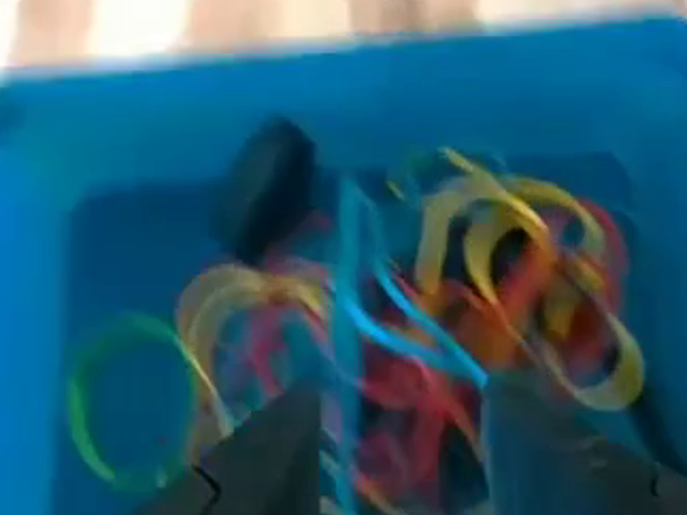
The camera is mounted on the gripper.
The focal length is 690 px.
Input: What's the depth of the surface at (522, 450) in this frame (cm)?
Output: The surface at (522, 450) sits about 8.6 cm away.
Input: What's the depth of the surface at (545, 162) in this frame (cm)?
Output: The surface at (545, 162) sits about 28.0 cm away.
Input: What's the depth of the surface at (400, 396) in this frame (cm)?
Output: The surface at (400, 396) sits about 21.6 cm away.
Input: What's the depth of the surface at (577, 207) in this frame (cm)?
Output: The surface at (577, 207) sits about 26.2 cm away.
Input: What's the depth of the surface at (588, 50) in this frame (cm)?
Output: The surface at (588, 50) sits about 23.5 cm away.
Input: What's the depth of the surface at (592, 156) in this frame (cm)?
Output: The surface at (592, 156) sits about 27.8 cm away.
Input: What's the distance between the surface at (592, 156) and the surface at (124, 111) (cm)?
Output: 18.2 cm or so.
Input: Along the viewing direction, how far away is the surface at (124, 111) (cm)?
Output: Roughly 25.6 cm from the viewpoint.
